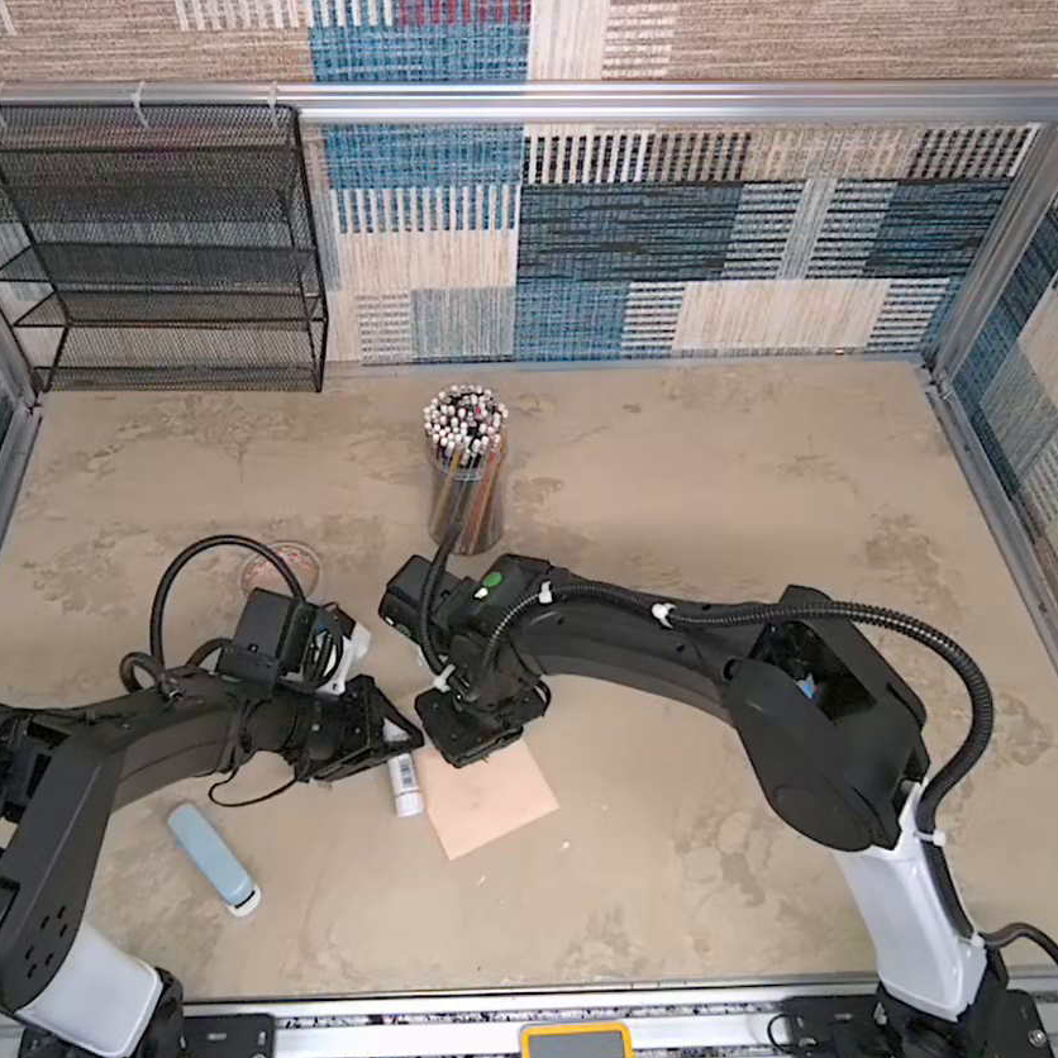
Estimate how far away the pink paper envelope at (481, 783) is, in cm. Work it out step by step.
Real span ≈ 10.4 cm
Edges: (430, 807), (532, 759)
Span in the image = √((532 − 430)² + (807 − 759)²) = 113 px
Focal length ≈ 960 px
Depth = focal length × real span / span in the image = 960 × 10.4 / 113 = 88.4 cm
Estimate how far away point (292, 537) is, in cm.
106.5
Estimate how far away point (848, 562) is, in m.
1.055
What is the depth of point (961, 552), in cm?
105.5
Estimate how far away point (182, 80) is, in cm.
95.3
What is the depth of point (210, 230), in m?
1.107
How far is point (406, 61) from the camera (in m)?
0.948
